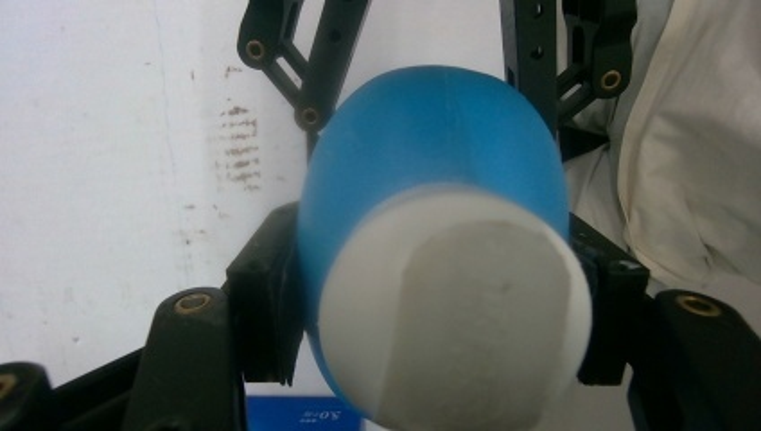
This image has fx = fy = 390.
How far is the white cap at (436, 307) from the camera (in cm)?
6.5
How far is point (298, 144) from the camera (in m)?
0.336
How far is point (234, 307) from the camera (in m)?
0.074
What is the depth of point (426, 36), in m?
0.323
